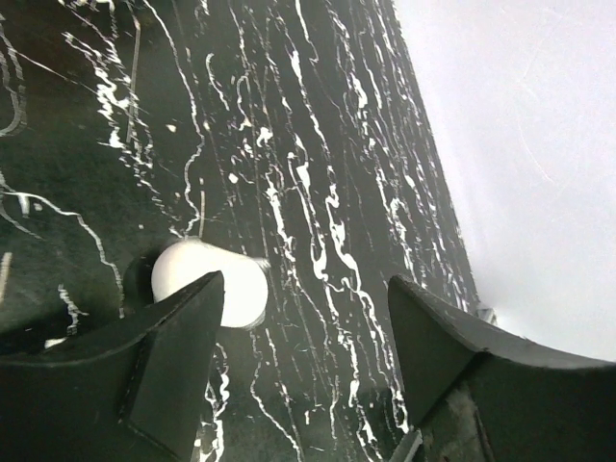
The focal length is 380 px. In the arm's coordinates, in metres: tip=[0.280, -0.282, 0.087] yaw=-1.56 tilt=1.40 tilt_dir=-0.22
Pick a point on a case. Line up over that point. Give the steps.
Case: pixel (246, 291)
Going straight down, the gripper lands at: (183, 309)
Gap right in the picture ~ 0.023 m
Gap up in the picture ~ 0.011 m
Picture right, in the arm's axes = (cos(yaw), sin(yaw)) = (cos(-1.56), sin(-1.56)) = (0.011, -1.000)
Picture up, in the arm's axes = (-sin(yaw), cos(yaw)) = (1.000, 0.011)
Move = gap right * picture right + gap up * picture up = 0.023 * (0.011, -1.000) + 0.011 * (1.000, 0.011) = (0.011, -0.023) m
Goal = tip + move = (0.280, -0.282) + (0.011, -0.023) = (0.291, -0.305) m
Length of the move = sqrt(0.011**2 + (-0.023)**2) = 0.025 m
Lined up before the move (within 0.02 m)? 0.025 >= 0.02, so no
